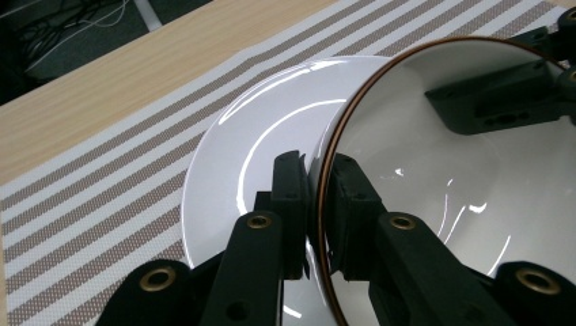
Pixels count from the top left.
the spot at pixel (21, 113) depth (from camera) (millimetres) = 274
camera depth of the spot at pixel (78, 23) (millimetres) = 1601
the spot at pixel (474, 303) / the spot at pixel (78, 23) distance (millimetres) = 2104
